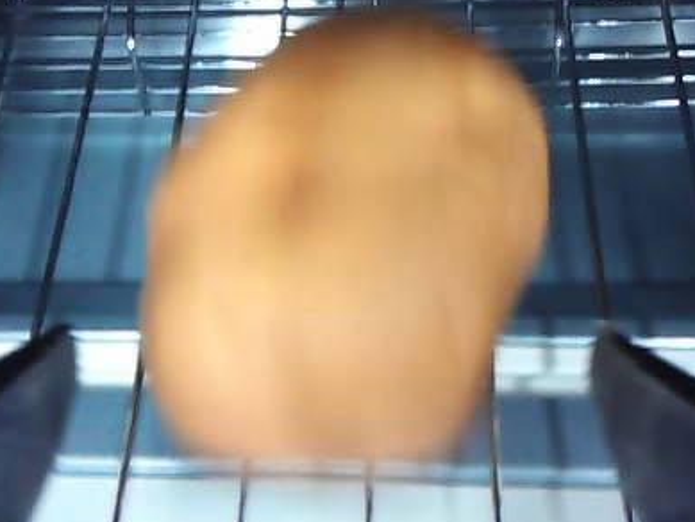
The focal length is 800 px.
What's the potato's width? [centimetres] Round it. Answer: 6 cm.
What's the distance to the potato from the camera position? [centimetres] Round it. Answer: 11 cm.
